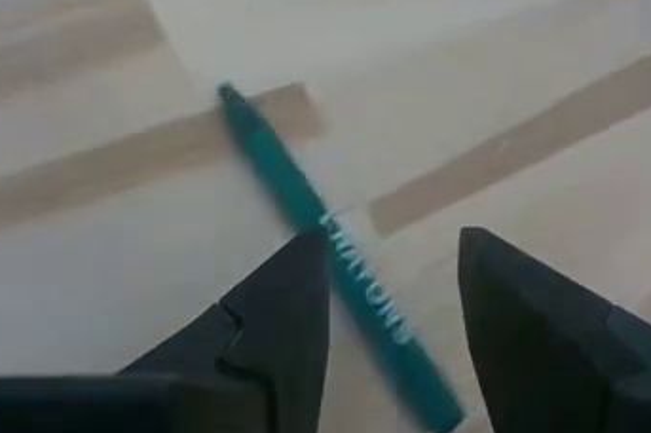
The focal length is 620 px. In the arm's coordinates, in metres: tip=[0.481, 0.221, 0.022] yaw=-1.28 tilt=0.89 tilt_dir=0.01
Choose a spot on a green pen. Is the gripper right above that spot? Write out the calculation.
Green pen: pixel (422, 388)
Going straight down, the gripper lands at: (341, 288)
Offset right in the image ≈ 0.018 m
Offset up in the image ≈ -0.019 m
Image right, in the arm's axes = (cos(yaw), sin(yaw)) = (cos(-1.28), sin(-1.28)) = (0.287, -0.958)
Image up, in the arm's axes = (-sin(yaw), cos(yaw)) = (0.958, 0.287)
Move = offset right × image right + offset up × image up = 0.018 × (0.287, -0.958) + (-0.019) × (0.958, 0.287) = (-0.013, -0.023) m
Target = tip + move = (0.481, 0.221) + (-0.013, -0.023) = (0.468, 0.198) m
Length of the move = √((-0.013)² + (-0.023)²) = 0.026 m
Lined up (within 0.02 m)? 0.026 ≥ 0.02, so no
